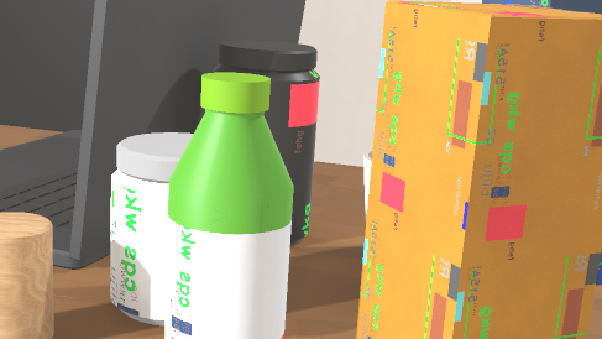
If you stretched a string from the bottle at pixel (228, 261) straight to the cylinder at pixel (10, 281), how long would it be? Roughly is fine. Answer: 135 mm
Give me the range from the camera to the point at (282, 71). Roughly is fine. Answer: 633 mm
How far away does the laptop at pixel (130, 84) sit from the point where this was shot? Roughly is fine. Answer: 594 mm
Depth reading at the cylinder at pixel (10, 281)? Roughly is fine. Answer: 456 mm
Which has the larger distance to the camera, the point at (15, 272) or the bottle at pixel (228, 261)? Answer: The point at (15, 272)
